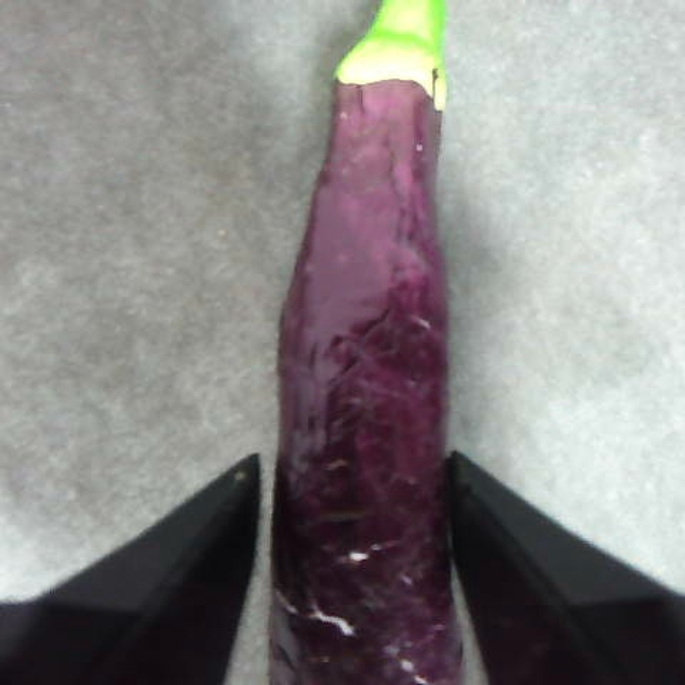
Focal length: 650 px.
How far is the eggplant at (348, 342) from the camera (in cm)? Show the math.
Physical size ≈ 2.9 cm
Opposite edges: (278, 342), (445, 342)
Size in pixels = 445 - 278 = 167 px
Distance = focal length · physical size / size in pixels = 650 · 2.9 / 167 = 11.3 cm
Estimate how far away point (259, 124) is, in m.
0.151
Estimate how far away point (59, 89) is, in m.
0.149
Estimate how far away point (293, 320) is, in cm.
11.3
